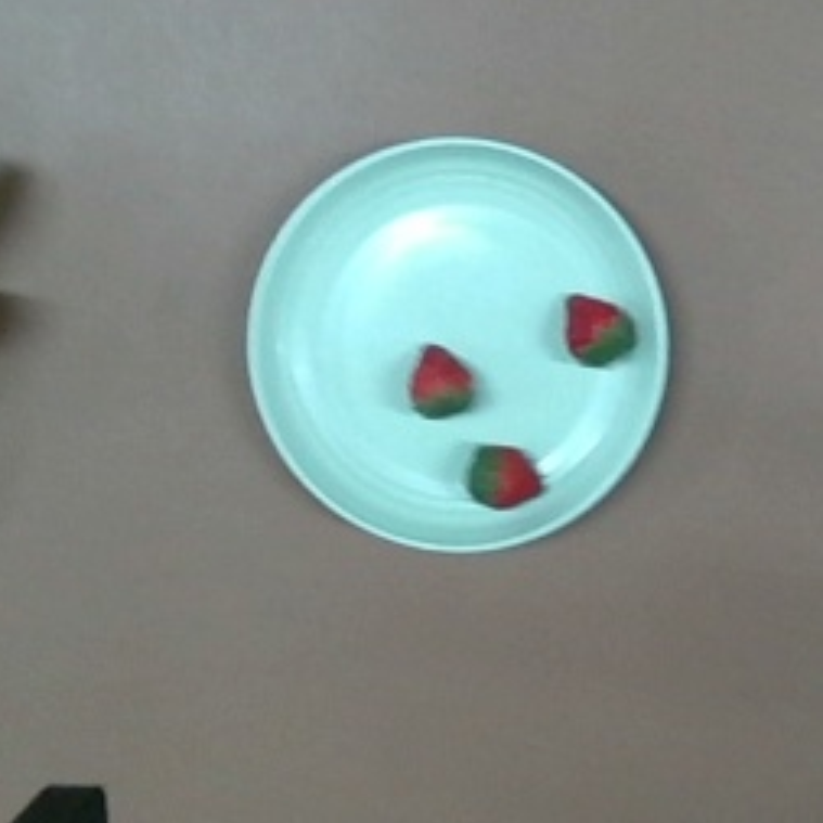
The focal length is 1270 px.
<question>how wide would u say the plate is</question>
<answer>8.0 inches</answer>
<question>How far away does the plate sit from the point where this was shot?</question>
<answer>24.3 inches</answer>
